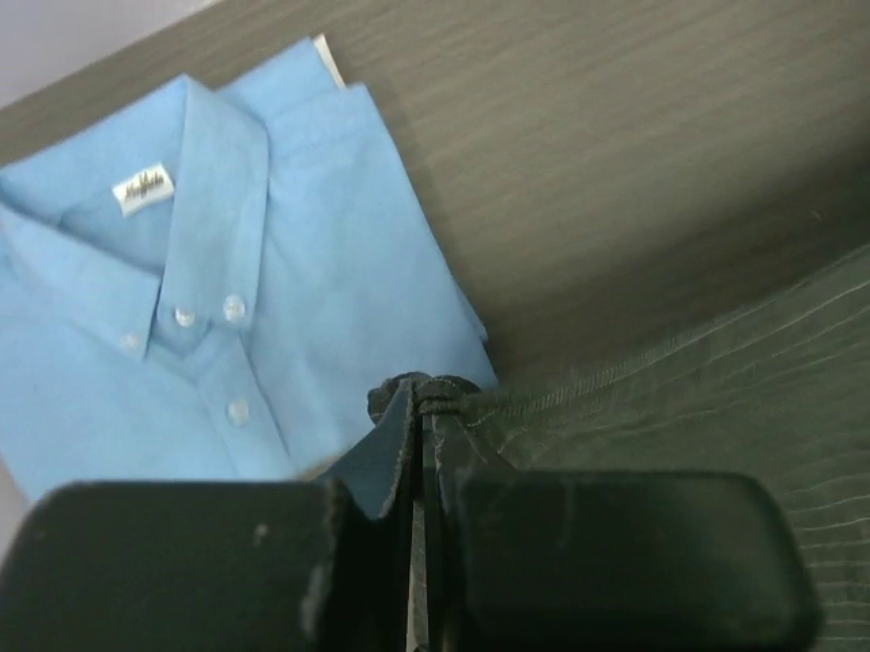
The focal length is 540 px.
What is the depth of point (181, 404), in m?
0.296
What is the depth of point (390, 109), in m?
0.329
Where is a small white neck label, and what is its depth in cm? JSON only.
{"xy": [144, 189], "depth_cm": 30.1}
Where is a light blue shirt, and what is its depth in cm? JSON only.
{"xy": [272, 313], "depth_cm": 29.7}
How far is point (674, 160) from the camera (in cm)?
30.8
